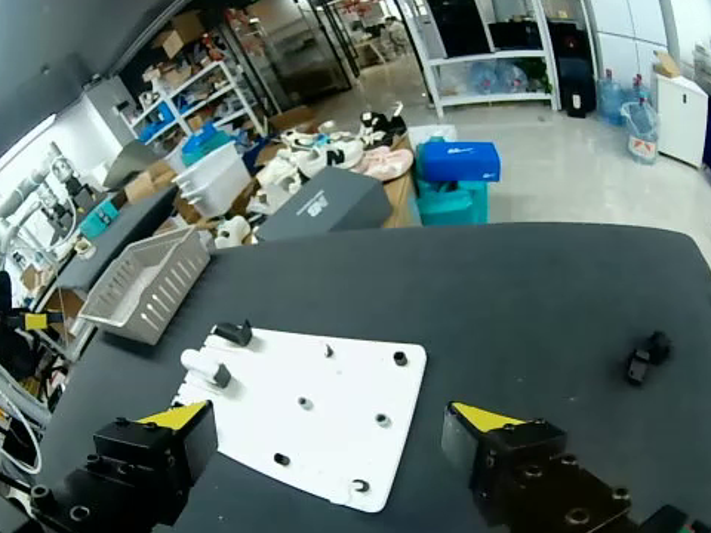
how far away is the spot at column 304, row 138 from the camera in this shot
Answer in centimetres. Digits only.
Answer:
125.8
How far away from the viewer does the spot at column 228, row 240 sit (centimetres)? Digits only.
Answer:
100.8
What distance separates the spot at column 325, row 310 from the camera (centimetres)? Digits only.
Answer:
37.4
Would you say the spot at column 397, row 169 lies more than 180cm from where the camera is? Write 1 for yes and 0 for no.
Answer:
0
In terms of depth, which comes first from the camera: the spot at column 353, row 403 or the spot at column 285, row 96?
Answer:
spot at column 353, row 403
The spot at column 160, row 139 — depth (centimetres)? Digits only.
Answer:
385.3
